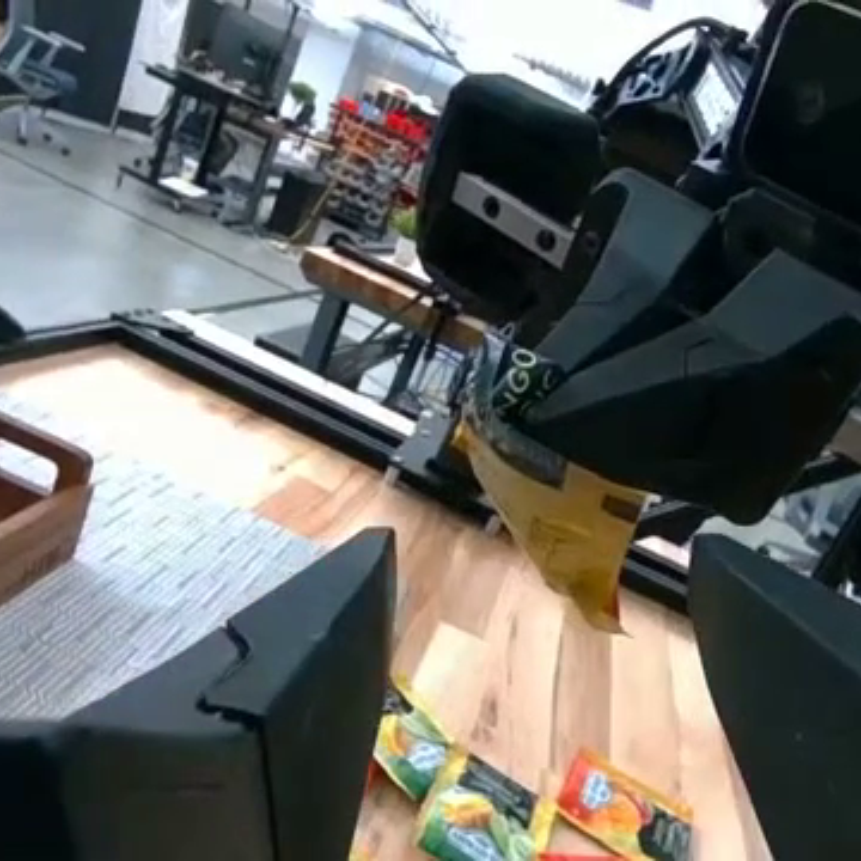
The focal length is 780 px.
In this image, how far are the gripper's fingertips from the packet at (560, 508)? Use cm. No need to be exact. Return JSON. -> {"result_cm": 3}
